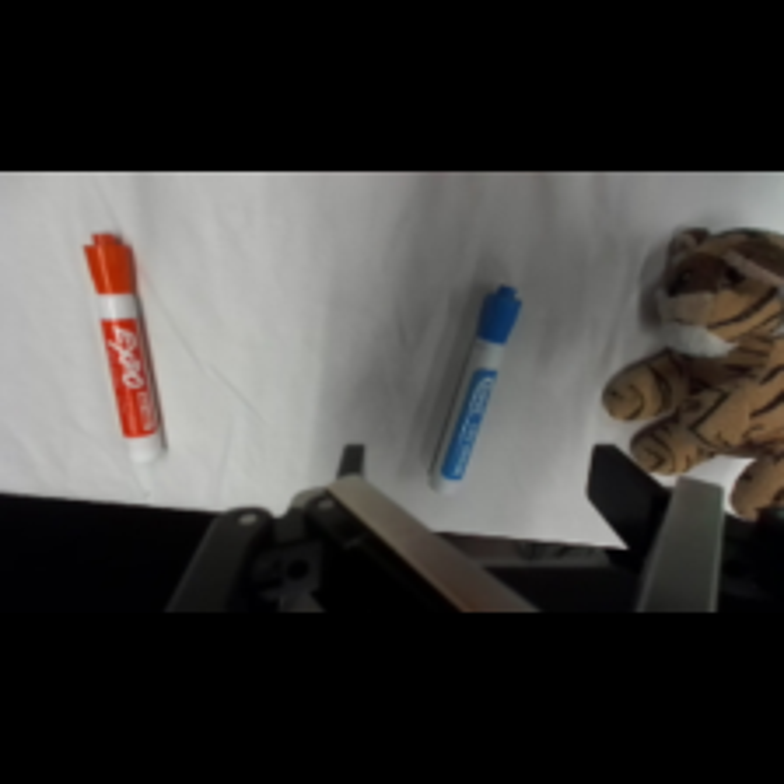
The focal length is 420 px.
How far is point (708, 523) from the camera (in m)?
0.09
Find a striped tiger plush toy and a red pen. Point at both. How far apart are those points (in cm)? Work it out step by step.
Striped tiger plush toy: at (708, 358), depth ≈ 20.4 cm
Red pen: at (127, 344), depth ≈ 22.4 cm
Offset across the image ≈ 29.3 cm
Depth offset = 22.4 - 20.4 = 2.0 cm
Distance = √(offset across the image² + depth offset²) = √(29.3² + 2.0²) = 29.4 cm
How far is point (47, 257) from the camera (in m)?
0.22
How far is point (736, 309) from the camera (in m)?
0.18
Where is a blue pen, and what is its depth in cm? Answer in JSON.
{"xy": [474, 386], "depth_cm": 23.6}
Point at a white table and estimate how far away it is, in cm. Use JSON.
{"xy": [299, 229], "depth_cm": 21.9}
